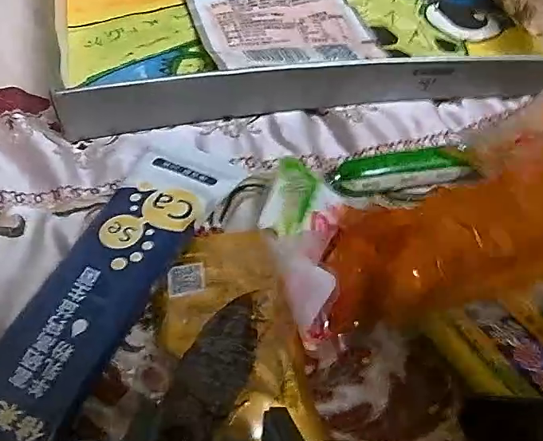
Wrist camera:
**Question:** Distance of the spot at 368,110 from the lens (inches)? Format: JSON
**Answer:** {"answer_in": 11.8}

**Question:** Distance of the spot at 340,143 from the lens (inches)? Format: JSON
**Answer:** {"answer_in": 11.4}

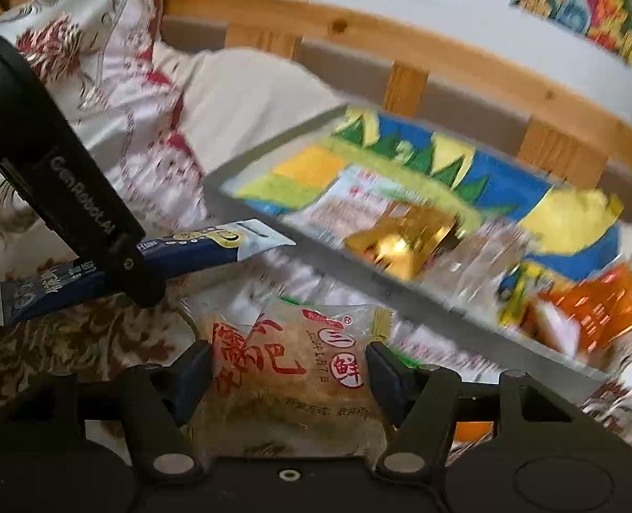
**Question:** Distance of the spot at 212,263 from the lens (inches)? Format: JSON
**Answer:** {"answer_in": 8.0}

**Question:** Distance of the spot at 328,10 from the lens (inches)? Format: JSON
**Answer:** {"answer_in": 17.8}

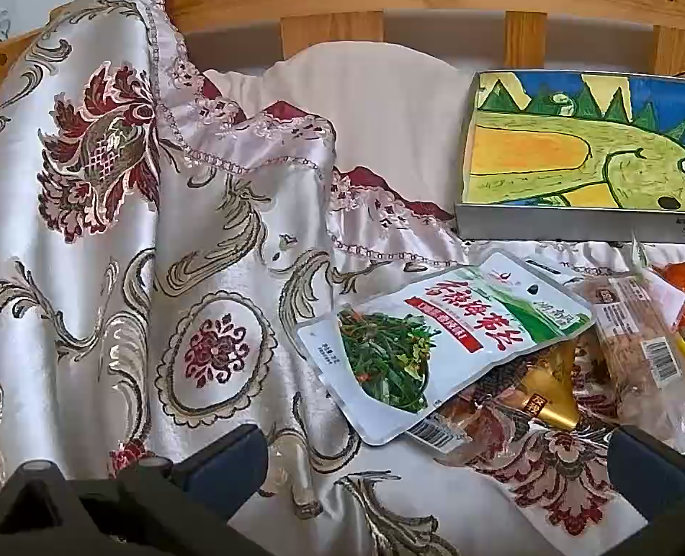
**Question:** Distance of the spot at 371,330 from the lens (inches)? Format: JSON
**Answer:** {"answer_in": 11.6}

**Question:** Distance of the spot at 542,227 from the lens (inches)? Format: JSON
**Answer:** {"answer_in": 15.1}

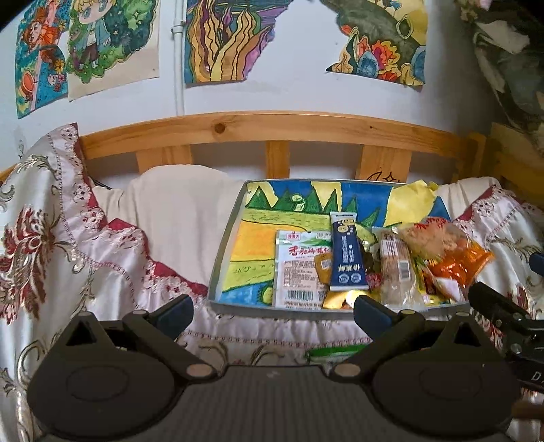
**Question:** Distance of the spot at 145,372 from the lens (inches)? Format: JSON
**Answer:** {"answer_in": 2.1}

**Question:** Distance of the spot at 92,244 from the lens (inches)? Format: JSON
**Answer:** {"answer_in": 11.9}

